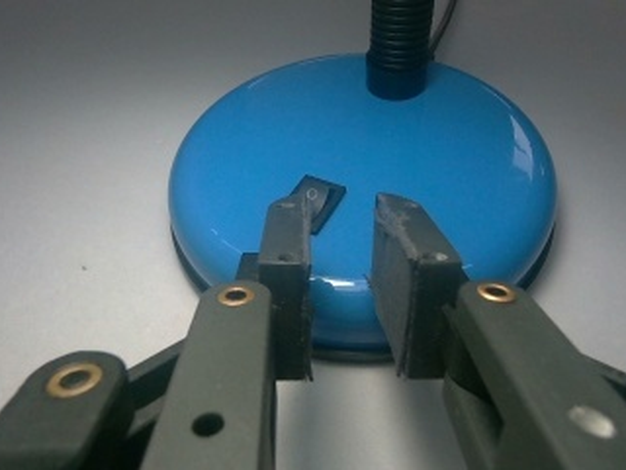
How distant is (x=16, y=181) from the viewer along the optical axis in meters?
0.190

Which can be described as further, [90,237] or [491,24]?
[491,24]

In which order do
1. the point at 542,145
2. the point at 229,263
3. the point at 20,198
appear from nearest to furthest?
the point at 229,263 < the point at 542,145 < the point at 20,198

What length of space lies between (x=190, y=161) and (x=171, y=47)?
0.146 m

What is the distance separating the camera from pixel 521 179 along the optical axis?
138 millimetres

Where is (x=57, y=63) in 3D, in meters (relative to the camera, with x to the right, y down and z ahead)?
(-0.156, -0.105, 0.257)

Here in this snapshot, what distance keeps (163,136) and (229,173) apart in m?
0.077

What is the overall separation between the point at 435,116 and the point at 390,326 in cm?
9.9

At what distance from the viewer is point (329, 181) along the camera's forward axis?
0.457 feet

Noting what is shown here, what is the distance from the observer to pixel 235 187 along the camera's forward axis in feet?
0.464

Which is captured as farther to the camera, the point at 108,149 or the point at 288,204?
the point at 108,149

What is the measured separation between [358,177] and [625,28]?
0.690ft

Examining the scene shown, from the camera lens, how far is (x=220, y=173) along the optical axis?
146mm

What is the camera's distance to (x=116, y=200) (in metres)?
0.177

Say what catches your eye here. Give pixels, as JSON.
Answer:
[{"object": "black switch", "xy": [317, 200]}]

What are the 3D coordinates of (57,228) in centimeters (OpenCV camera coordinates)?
(-10.3, -0.3, 16.9)

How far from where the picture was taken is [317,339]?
0.123 meters

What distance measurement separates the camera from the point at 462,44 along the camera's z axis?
0.777 feet
